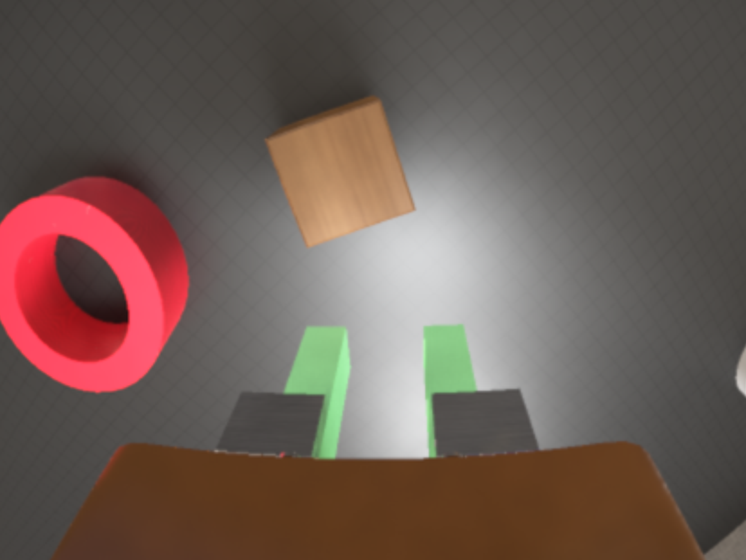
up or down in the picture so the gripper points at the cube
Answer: Up
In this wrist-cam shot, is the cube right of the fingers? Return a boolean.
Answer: False
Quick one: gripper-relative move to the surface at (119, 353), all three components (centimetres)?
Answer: 14.9 centimetres to the left; 4.4 centimetres down; 5.1 centimetres forward
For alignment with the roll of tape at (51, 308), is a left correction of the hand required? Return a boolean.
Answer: True
